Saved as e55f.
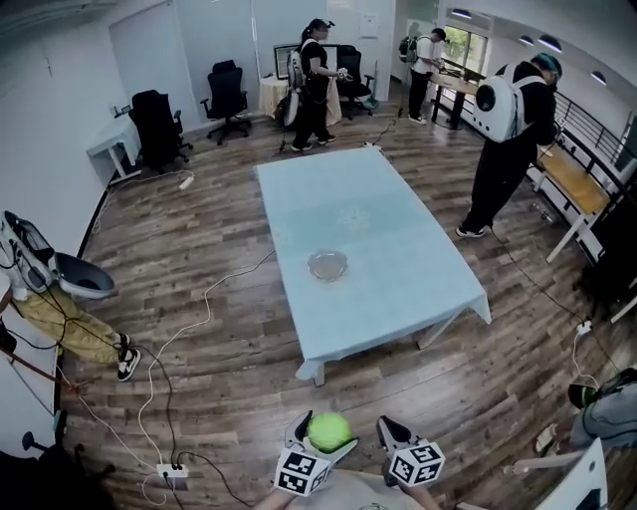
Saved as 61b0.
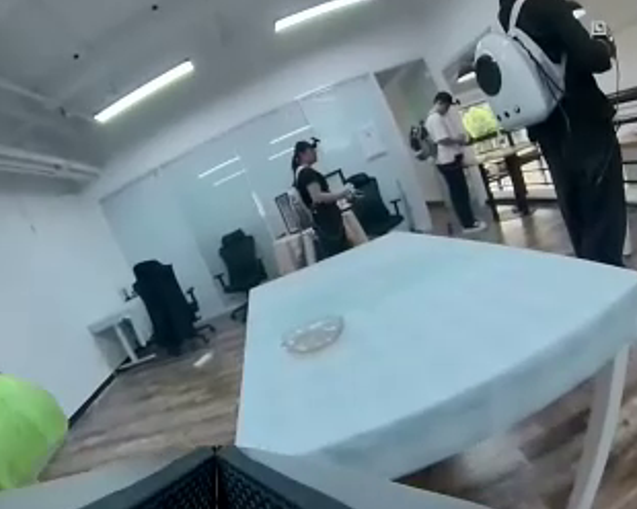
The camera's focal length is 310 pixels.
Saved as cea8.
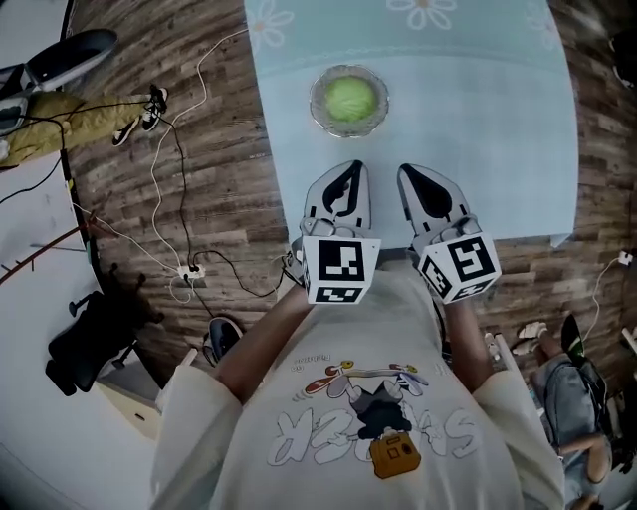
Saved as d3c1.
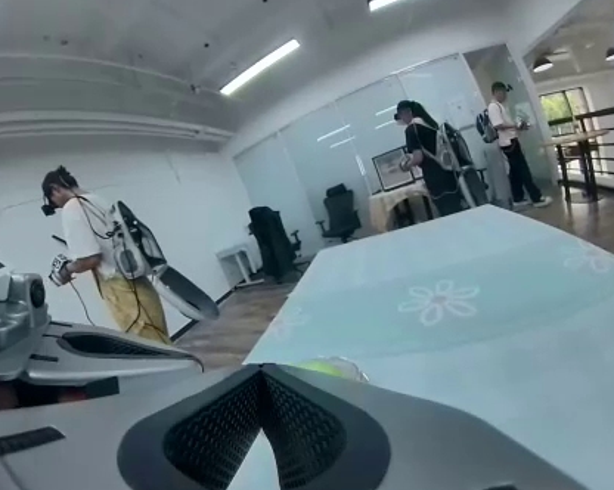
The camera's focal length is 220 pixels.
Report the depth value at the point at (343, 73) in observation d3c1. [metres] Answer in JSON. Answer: {"answer_m": 3.14}
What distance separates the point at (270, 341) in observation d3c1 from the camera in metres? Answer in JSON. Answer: {"answer_m": 0.47}
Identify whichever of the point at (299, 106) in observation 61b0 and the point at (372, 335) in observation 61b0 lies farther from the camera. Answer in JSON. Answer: {"answer": "point at (299, 106) in observation 61b0"}
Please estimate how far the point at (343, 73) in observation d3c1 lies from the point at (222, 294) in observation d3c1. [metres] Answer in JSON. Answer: {"answer_m": 4.02}
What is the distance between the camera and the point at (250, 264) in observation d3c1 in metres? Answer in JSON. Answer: {"answer_m": 3.42}
